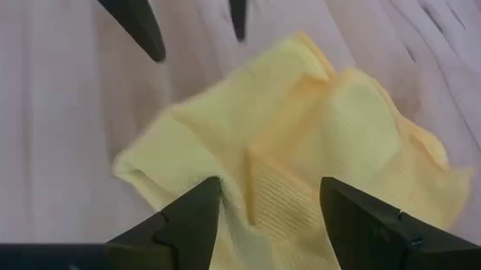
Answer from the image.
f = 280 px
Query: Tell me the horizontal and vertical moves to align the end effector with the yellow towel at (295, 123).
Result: Right: 0.6 in and up: 0.5 in.
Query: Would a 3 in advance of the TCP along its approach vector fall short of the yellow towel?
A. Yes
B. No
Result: B. No
